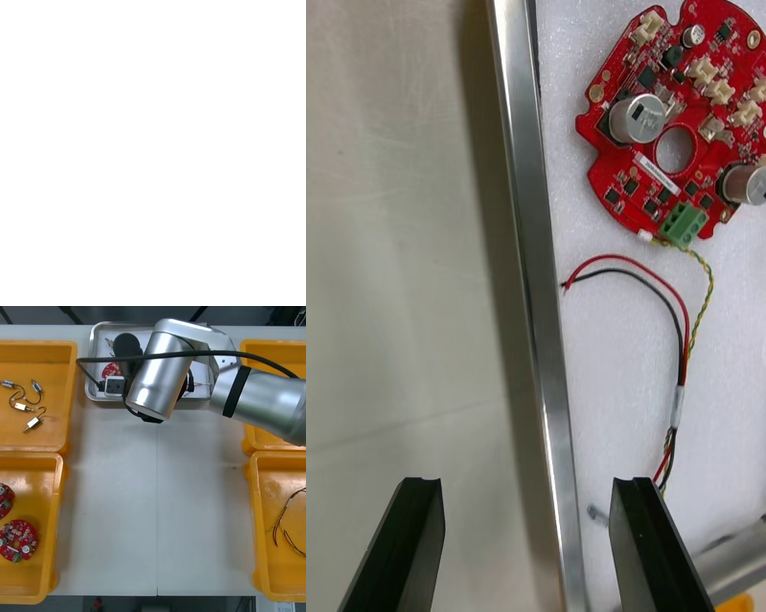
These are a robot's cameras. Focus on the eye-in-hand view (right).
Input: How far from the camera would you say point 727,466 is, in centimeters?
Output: 23.8
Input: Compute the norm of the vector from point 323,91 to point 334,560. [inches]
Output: 7.2
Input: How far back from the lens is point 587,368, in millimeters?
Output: 183
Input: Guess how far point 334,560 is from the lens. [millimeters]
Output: 160
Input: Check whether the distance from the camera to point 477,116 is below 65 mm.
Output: No
